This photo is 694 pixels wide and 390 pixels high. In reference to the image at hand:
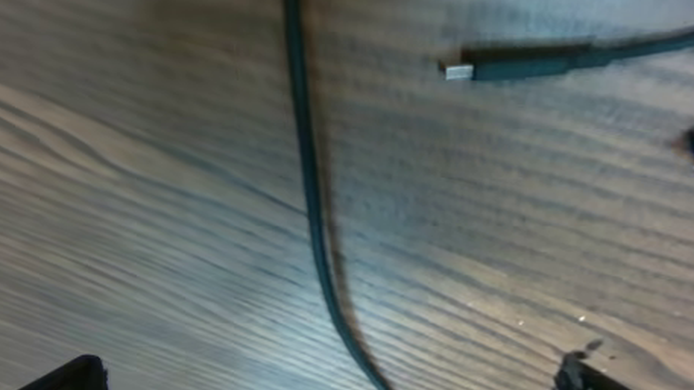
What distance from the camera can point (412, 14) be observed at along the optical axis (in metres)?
0.126

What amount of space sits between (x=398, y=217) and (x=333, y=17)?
2.41 inches

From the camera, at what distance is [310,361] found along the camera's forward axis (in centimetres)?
18.2

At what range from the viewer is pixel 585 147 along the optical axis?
138 mm

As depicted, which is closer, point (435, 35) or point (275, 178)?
point (435, 35)

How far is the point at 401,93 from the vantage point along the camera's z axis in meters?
0.135

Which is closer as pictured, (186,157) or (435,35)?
(435,35)

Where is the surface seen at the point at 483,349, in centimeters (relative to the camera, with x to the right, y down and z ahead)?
(4.8, 5.5, 17.4)

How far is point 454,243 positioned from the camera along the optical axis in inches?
6.09

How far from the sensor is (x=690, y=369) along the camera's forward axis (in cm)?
17.1

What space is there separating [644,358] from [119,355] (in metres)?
0.193

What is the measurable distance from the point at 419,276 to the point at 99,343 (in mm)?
126

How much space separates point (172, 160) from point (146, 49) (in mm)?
33

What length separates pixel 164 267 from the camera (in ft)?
0.549

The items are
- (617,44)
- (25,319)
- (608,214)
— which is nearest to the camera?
(617,44)

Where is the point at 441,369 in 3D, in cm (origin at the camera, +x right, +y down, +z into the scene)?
(3.4, 6.4, 17.9)

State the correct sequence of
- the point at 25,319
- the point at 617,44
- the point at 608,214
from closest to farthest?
the point at 617,44
the point at 608,214
the point at 25,319

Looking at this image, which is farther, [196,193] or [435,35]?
[196,193]

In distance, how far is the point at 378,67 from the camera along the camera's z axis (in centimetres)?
13.2

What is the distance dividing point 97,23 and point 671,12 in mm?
146

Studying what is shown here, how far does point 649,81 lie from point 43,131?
0.172 meters

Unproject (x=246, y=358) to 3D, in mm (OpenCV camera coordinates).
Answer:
(-38, 62, 184)

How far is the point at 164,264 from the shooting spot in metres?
0.167
